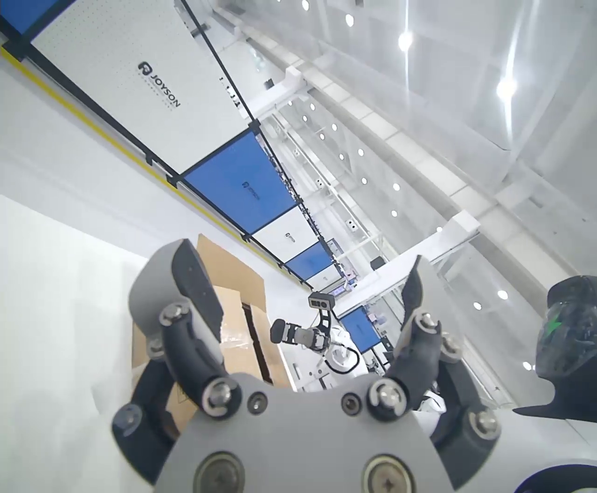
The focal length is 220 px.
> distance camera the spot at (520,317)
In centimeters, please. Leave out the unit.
485.5
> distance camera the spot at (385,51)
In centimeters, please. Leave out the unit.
487.2
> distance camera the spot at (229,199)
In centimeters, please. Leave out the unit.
297.5
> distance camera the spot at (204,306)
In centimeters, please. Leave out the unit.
9.5
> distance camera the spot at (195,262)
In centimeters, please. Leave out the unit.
10.6
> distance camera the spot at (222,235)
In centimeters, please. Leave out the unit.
289.9
